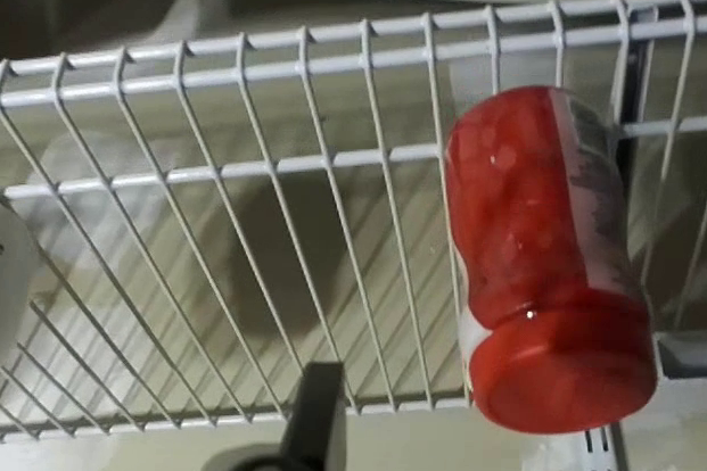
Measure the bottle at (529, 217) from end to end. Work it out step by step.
True size ≈ 13.5 cm
Endpoints: (502, 92), (576, 430)
Apparent size = √((576 - 502)² + (430 - 92)²) = 346 px
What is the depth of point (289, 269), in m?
0.434
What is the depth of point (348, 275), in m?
0.439
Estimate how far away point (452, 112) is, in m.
0.351
